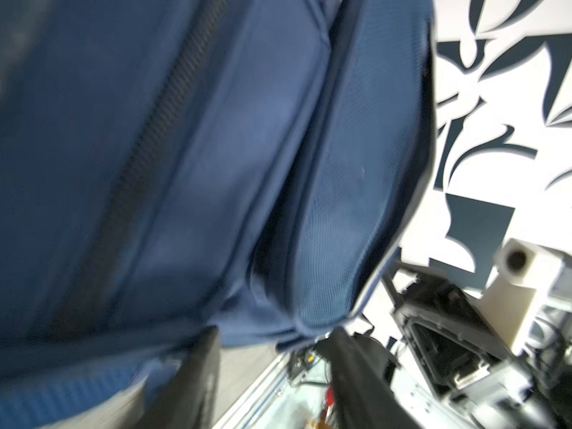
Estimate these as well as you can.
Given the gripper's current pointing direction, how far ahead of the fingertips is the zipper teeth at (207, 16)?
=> ~1.4 cm
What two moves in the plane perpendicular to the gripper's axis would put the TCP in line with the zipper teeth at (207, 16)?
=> 1.5 cm left, then 10.1 cm up
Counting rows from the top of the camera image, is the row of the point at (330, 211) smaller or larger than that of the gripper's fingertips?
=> smaller
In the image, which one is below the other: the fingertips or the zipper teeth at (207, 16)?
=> the fingertips
